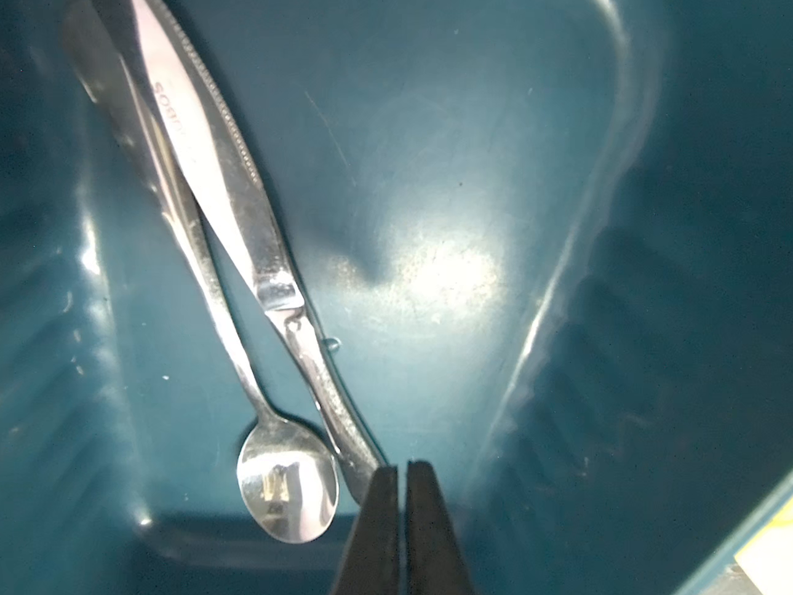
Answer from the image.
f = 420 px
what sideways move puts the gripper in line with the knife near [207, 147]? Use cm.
left 4.4

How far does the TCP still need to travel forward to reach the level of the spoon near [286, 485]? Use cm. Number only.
4.0

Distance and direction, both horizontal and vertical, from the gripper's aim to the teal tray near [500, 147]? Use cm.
right 2.9 / up 6.3

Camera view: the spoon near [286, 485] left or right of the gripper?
left

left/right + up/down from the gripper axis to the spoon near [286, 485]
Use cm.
left 3.8 / down 5.3

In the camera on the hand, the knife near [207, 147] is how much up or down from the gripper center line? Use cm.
up 6.4

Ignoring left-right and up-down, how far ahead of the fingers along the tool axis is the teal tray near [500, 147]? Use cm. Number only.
4.6

